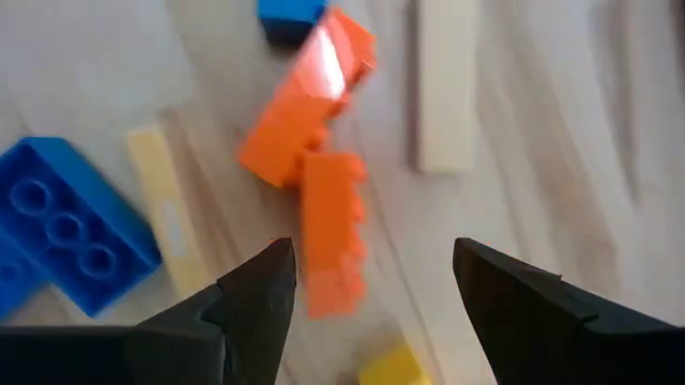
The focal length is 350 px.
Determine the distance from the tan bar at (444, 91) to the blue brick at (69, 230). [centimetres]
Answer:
The 3D distance between the tan bar at (444, 91) and the blue brick at (69, 230) comes to 16.1 cm.
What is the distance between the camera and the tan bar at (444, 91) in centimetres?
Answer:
The picture puts the tan bar at (444, 91) at a depth of 14.9 cm.
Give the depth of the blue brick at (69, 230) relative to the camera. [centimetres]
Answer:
From the viewpoint of this photo, the blue brick at (69, 230) is 13.4 cm away.
